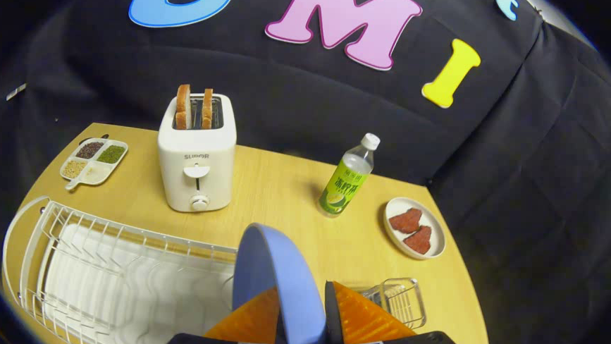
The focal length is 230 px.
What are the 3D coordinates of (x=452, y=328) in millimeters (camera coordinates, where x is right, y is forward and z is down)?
(310, 294, 366)

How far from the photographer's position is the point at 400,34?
458mm

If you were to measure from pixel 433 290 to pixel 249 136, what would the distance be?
634mm

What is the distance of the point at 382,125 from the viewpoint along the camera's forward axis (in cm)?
67.2

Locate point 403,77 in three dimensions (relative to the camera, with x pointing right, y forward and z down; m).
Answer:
(0.271, 0.559, -0.314)

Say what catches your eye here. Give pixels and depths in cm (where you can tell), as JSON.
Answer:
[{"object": "white wire dish rack", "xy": [102, 281]}, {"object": "green-labelled bottle", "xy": [347, 175], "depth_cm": 40.4}, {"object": "wooden table", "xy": [278, 189], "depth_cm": 49.7}, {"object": "white toaster", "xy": [197, 155], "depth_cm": 29.9}, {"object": "small wire basket", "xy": [402, 298]}, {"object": "blue plate", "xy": [278, 281]}]

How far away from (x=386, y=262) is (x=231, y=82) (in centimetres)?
57.8

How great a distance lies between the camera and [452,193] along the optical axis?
2.903 ft

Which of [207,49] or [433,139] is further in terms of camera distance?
[433,139]

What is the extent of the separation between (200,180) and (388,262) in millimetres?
395

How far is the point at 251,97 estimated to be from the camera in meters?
0.54

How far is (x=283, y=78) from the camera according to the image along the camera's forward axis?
51.6cm

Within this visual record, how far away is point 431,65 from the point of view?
537 mm

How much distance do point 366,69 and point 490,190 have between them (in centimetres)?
73.8

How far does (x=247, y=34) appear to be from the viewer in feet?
1.36

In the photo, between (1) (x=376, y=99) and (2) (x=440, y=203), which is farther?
(2) (x=440, y=203)

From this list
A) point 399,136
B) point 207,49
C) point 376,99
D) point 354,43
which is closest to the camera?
point 207,49

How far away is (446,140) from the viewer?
78.4 cm
